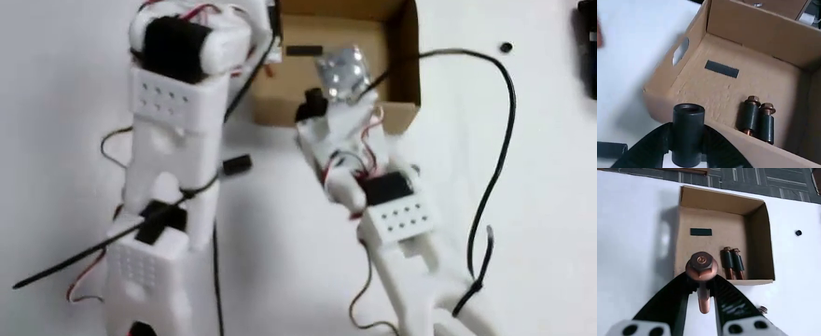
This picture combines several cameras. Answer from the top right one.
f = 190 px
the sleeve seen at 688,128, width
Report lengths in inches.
Probably around 0.8 in.
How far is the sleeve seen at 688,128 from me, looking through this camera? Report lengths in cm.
About 12.4 cm from the camera.
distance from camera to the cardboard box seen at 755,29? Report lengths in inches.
Estimated at 11.1 in.
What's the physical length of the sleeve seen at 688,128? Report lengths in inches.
I'd say 1.7 in.
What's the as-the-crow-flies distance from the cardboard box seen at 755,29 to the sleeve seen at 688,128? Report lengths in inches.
Best guess: 8.7 in.
